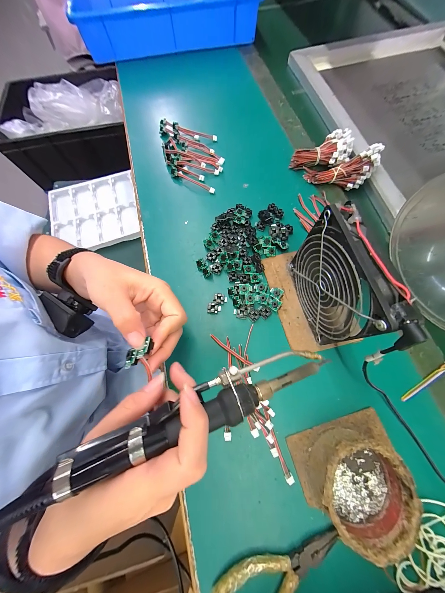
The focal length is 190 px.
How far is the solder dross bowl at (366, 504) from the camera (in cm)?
18.9
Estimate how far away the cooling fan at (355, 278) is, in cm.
20.9
